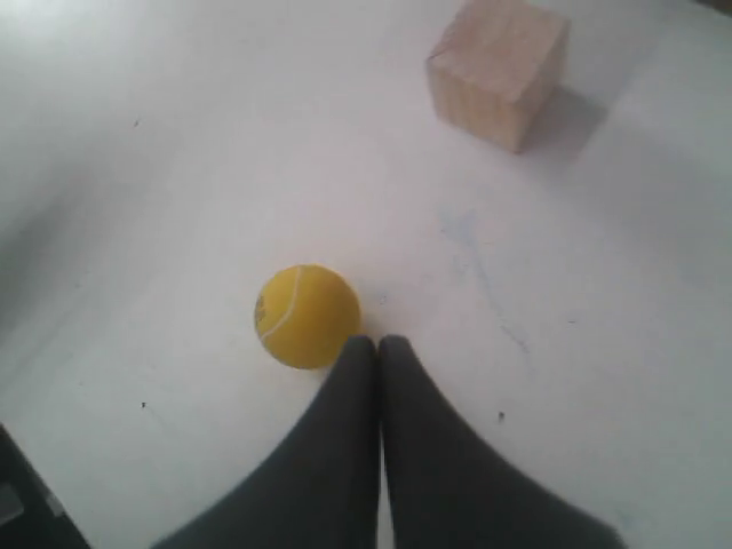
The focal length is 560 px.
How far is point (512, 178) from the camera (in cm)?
37.3
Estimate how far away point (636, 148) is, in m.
0.367
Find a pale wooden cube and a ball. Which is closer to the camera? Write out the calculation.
Pale wooden cube: pixel (498, 71), depth ~ 32.9 cm
Ball: pixel (307, 317), depth ~ 29.5 cm
Comparison: 29.5 < 32.9
Closer to the camera: ball
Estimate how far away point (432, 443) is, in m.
0.082
